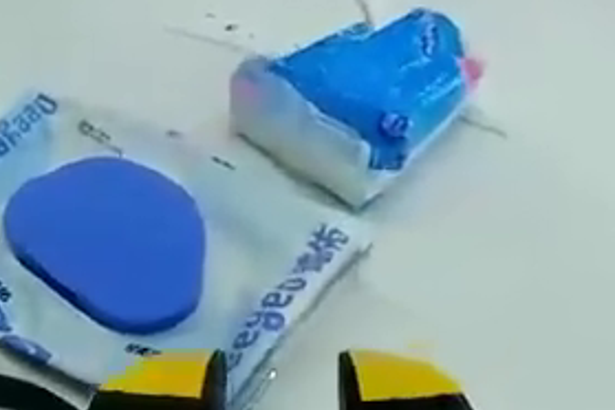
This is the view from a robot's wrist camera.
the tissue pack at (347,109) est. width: 0.083 meters
